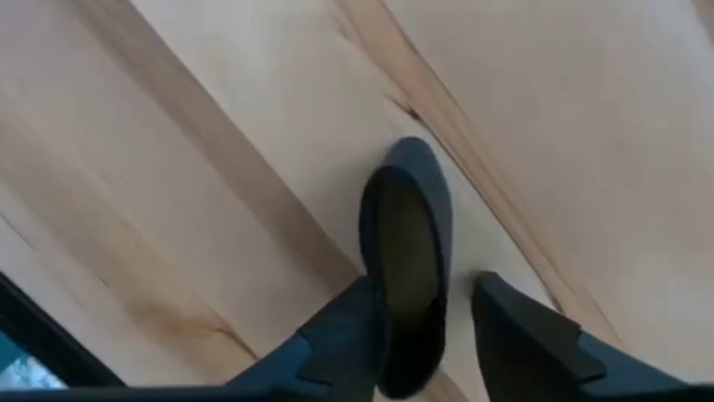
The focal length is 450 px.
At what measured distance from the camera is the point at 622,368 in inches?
2.32

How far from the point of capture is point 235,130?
0.359ft

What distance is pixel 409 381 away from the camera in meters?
0.10

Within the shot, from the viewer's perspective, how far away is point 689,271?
0.10 metres

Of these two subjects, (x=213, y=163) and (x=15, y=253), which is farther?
(x=15, y=253)

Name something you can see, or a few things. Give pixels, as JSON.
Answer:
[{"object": "wide black rubber band", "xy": [406, 265]}]

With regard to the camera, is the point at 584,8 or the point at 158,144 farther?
the point at 158,144

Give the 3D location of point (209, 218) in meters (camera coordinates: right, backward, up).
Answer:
(-0.039, -0.121, -0.005)

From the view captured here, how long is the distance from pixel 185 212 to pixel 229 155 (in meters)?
0.02

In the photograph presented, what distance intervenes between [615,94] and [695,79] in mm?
14

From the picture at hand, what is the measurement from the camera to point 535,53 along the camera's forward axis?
8.7cm

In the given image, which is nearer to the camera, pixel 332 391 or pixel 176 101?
pixel 332 391

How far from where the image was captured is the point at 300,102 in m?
0.10

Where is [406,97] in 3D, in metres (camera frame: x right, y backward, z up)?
(0.011, -0.097, 0.022)

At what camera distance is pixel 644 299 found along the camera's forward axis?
0.10m

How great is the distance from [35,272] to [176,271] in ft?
0.16

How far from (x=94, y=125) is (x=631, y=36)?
0.12 meters

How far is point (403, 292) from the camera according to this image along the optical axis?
9.1 cm
